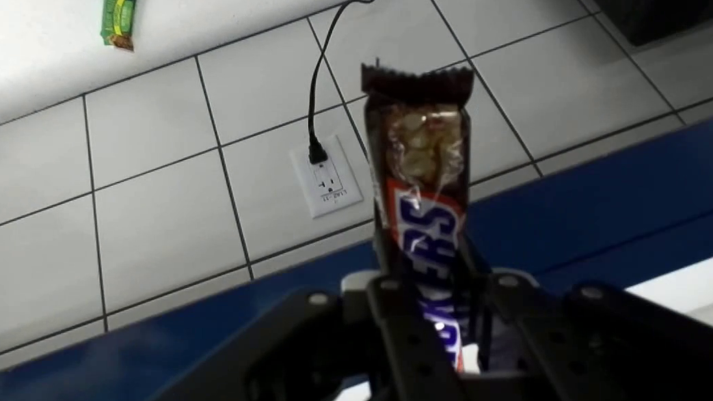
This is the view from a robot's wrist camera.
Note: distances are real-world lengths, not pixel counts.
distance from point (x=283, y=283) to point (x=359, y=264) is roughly 44 millimeters
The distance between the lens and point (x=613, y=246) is 271 millimeters.
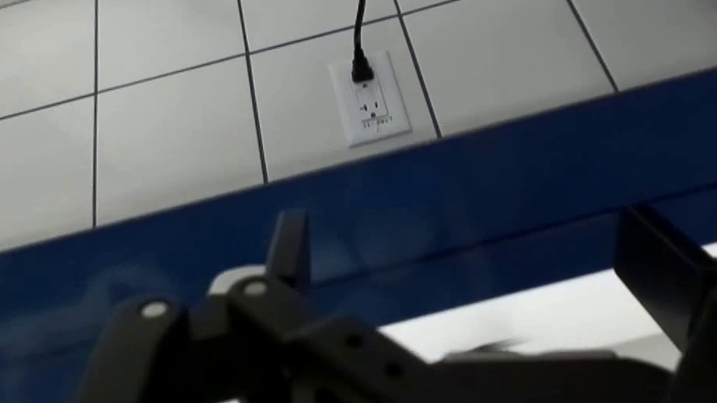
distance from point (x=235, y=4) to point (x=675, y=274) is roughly 727 millimeters
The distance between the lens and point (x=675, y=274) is 130 millimeters.
